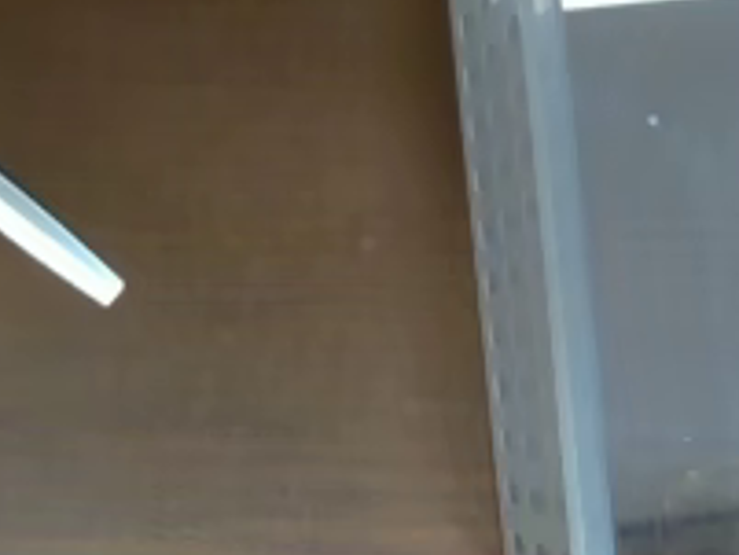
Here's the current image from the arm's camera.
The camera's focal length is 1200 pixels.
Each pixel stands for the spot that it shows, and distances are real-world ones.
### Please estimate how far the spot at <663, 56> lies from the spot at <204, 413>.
Roughly 0.158 meters.

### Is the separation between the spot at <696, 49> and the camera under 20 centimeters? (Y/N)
N.

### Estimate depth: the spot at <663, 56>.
Roughly 0.348 meters.

